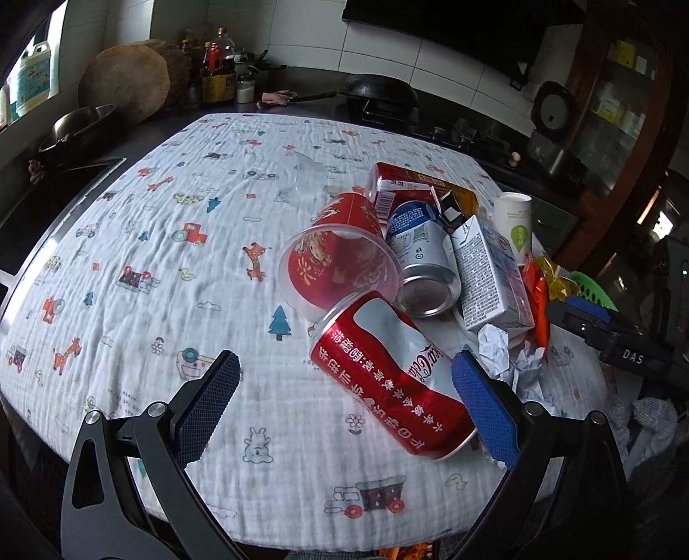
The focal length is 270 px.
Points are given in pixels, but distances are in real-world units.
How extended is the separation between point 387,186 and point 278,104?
67.7 cm

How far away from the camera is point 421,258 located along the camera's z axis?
0.192 metres

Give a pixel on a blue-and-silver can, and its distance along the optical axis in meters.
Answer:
(420, 254), 0.195 meters

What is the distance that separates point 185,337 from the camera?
17.6 centimetres

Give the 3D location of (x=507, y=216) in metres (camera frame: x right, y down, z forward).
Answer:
(0.195, -0.074, 0.275)

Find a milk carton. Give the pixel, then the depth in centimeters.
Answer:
(488, 267), 20.1 centimeters

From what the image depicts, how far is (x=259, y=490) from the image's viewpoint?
11.9cm

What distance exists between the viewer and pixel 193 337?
17.8 cm

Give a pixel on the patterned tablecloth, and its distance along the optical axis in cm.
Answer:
(172, 267), 21.6 cm

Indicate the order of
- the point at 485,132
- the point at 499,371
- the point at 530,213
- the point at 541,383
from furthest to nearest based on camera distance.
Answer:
the point at 485,132
the point at 530,213
the point at 541,383
the point at 499,371

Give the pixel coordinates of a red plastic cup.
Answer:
[339,262]

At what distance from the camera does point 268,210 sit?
11.75 inches

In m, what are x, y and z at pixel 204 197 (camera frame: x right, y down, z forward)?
(-0.185, -0.104, 0.298)

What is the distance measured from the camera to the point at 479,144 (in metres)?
0.849

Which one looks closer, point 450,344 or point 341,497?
point 341,497

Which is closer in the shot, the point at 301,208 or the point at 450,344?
the point at 450,344

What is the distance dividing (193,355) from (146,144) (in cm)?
54.8

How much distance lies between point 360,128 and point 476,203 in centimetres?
44.4

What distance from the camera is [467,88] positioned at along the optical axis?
0.910 metres

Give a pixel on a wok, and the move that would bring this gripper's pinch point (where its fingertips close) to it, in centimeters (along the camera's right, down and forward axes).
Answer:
[379,88], offset (11.1, -67.9, 59.8)

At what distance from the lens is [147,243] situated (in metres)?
0.229

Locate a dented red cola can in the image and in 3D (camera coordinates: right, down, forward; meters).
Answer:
[387,370], at (0.021, 0.048, 0.132)

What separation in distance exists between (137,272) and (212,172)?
20.7 cm
